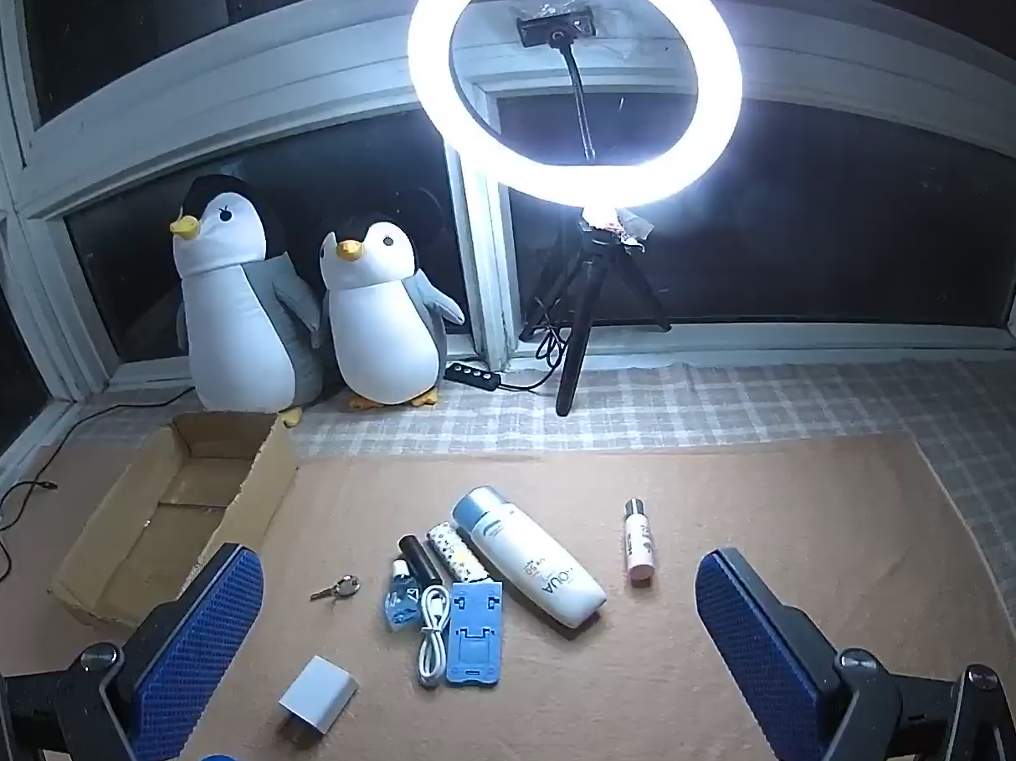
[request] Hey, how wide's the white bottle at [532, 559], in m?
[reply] Probably around 0.046 meters.
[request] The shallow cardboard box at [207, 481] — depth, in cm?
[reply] The depth is 51.3 centimeters.
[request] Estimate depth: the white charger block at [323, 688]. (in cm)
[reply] I'd say 29.9 centimeters.
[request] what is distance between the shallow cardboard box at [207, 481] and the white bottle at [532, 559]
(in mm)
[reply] About 371 millimeters, straight-line.
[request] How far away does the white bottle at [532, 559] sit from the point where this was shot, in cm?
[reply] Estimated at 36.9 centimeters.
